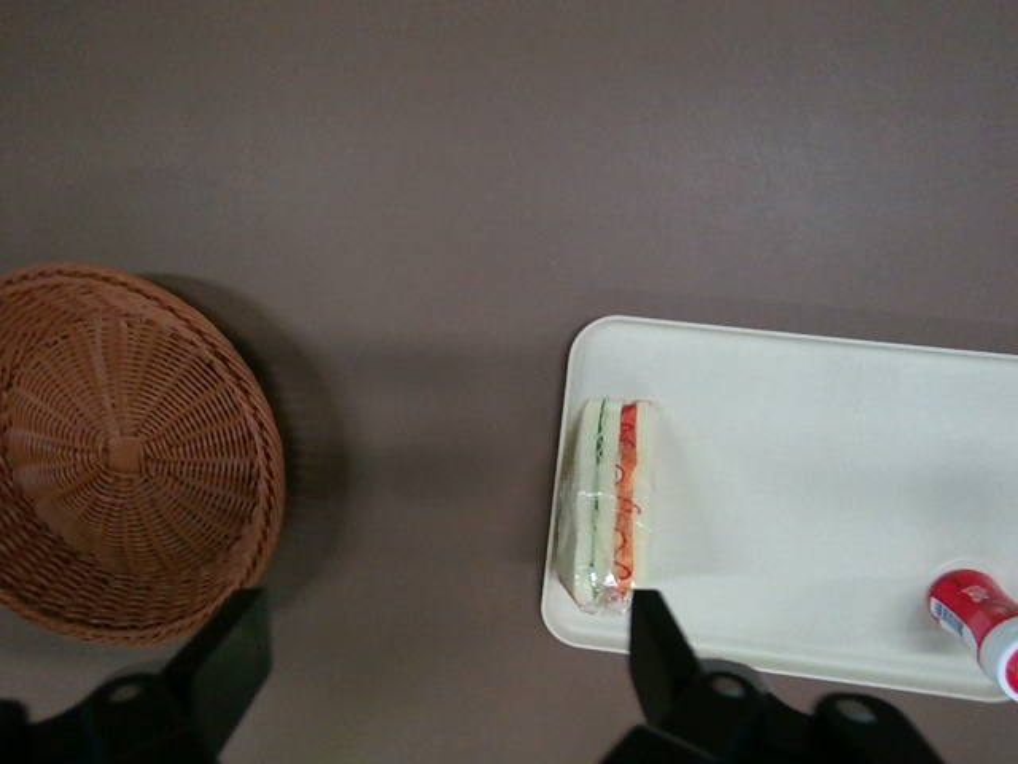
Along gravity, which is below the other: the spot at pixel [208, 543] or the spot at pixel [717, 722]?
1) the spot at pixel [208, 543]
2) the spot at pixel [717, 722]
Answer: 1
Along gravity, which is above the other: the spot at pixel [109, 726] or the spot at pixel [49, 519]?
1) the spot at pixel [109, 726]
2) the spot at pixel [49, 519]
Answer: 1
